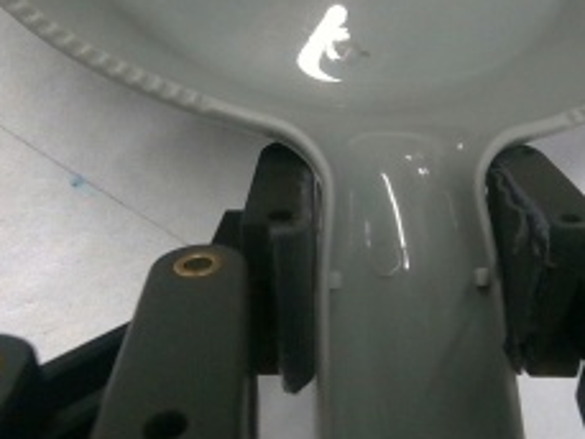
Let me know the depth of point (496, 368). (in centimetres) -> I'd estimate 8.0 centimetres.
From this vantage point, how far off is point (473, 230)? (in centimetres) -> Depth: 9.0 centimetres.
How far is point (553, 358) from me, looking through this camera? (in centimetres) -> It's roughly 7.9 centimetres from the lens.
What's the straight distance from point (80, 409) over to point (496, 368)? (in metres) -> It's about 0.057 metres.
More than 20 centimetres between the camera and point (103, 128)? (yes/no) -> no
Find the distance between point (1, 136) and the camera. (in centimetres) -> Maybe 12.6 centimetres.
